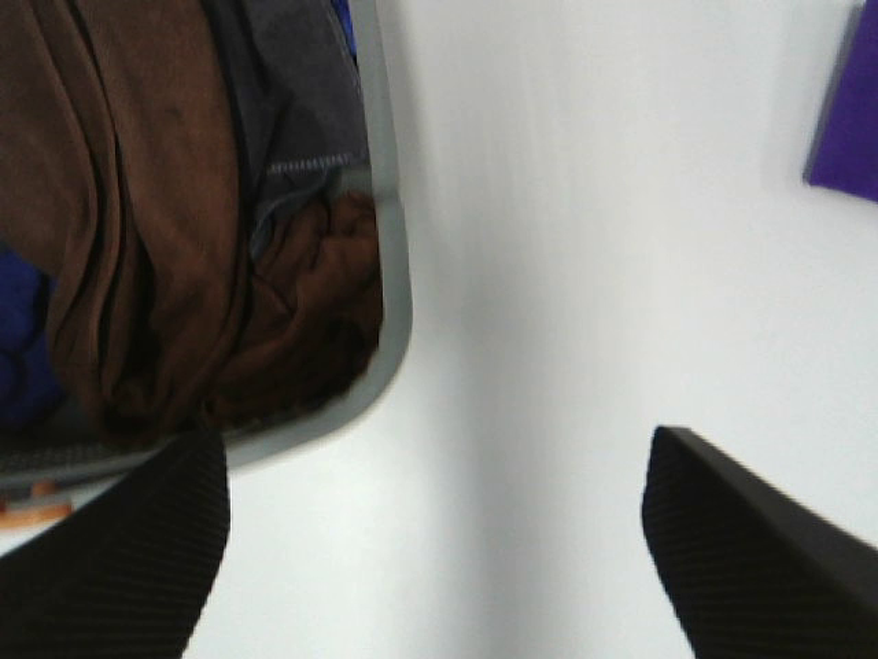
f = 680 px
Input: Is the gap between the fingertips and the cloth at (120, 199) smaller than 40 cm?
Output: yes
